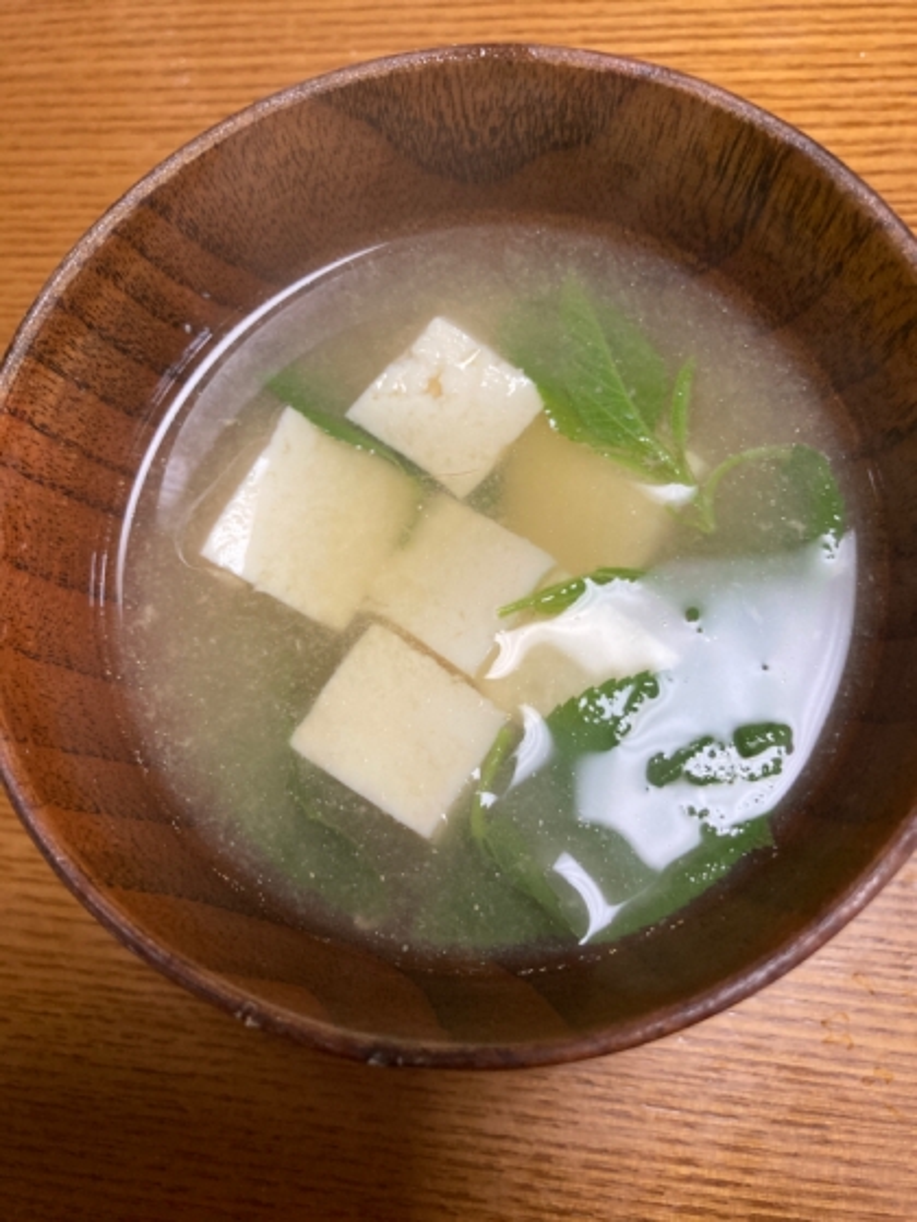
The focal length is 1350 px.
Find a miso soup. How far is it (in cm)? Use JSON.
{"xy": [492, 592], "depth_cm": 15.7}
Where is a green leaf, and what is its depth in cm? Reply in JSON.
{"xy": [507, 832], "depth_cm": 15.4}
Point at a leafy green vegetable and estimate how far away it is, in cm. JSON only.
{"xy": [640, 404], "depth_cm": 15.9}
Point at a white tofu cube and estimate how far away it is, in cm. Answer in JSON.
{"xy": [313, 522], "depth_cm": 16.2}
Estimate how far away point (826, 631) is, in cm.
15.6
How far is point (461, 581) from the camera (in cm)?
15.8
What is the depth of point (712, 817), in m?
0.152
